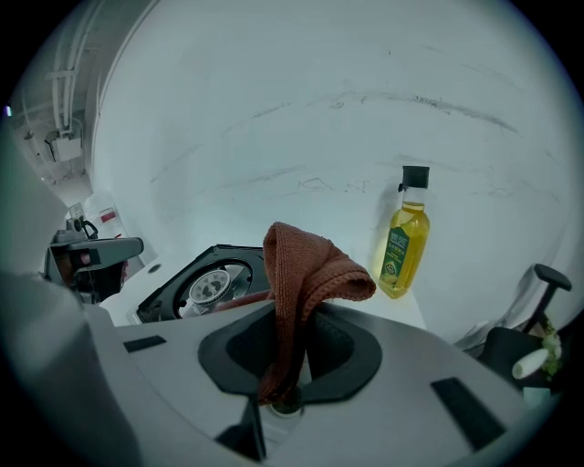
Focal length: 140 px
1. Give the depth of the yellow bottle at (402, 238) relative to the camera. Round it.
It's roughly 0.16 m from the lens.
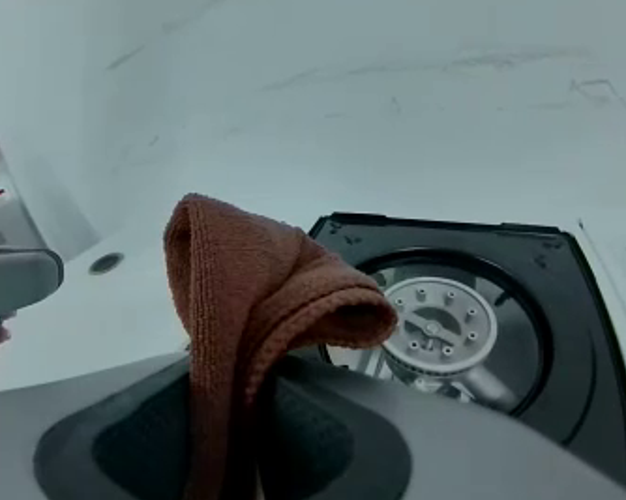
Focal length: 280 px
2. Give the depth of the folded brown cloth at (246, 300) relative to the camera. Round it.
It's roughly 0.09 m from the lens.
